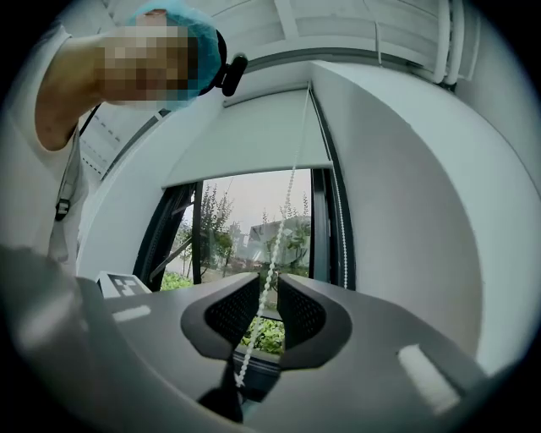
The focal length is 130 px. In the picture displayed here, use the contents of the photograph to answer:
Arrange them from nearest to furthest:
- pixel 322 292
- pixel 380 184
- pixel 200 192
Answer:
1. pixel 322 292
2. pixel 380 184
3. pixel 200 192

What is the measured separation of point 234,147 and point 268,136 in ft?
0.47

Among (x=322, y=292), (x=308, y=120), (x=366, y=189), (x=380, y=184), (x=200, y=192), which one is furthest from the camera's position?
(x=200, y=192)

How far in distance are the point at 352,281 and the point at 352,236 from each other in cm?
9.1

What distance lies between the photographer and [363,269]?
0.17 metres

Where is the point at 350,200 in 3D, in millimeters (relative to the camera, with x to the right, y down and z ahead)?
(181, -32, 262)

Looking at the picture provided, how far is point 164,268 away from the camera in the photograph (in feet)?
1.62

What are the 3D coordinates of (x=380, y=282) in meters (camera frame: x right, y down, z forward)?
(0.135, 0.084, 0.117)

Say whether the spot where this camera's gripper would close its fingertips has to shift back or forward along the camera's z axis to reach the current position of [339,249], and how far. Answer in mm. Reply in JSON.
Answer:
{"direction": "forward", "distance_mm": 132}

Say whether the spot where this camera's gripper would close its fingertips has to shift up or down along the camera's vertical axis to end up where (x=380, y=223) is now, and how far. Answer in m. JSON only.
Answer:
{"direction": "up", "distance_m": 0.041}

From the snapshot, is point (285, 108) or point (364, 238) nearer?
point (364, 238)

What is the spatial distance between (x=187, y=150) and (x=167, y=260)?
60.1 cm

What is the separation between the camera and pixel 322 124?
0.42m

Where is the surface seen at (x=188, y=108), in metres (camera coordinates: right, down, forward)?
(-0.496, -0.637, 0.559)

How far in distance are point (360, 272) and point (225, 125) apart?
0.86 meters

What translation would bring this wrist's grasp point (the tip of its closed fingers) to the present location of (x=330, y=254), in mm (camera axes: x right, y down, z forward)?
(147, 41, 169)

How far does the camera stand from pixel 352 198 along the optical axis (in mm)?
249

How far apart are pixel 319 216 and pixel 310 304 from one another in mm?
281

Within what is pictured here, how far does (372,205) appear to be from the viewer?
0.16m

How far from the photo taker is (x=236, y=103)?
832 mm

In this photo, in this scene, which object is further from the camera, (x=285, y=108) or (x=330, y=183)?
(x=285, y=108)

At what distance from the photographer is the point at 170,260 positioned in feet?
1.74

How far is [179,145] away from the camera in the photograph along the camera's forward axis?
56.6 cm

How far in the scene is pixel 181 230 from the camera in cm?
61.2

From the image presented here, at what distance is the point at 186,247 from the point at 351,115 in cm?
87.1

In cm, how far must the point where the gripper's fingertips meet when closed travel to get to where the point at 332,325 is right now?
7.4

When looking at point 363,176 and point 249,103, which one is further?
point 249,103
